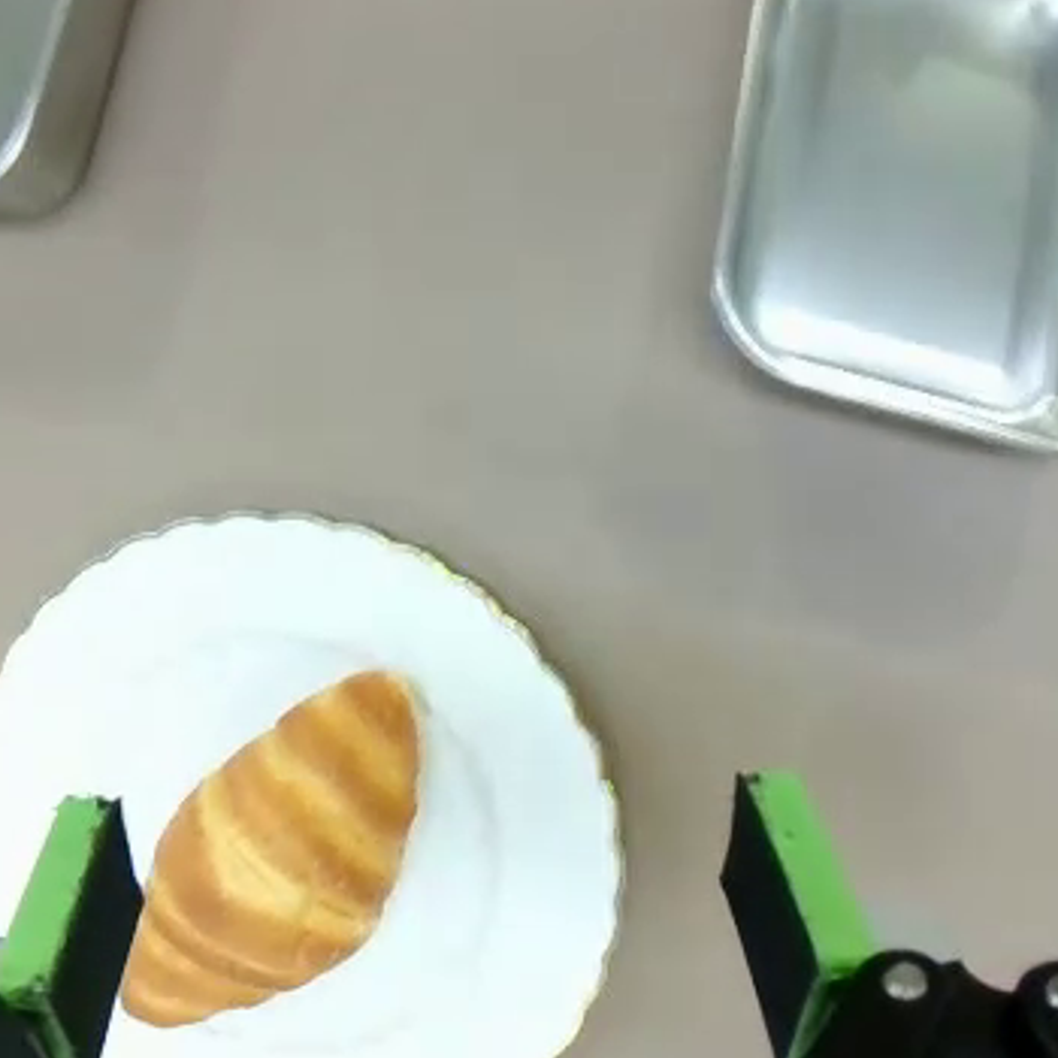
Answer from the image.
A grasp on the bread requires a jaw opening of about 0.071 metres.
The actual distance between the container at (947,131) and the bread at (279,847) is close to 0.303 metres.
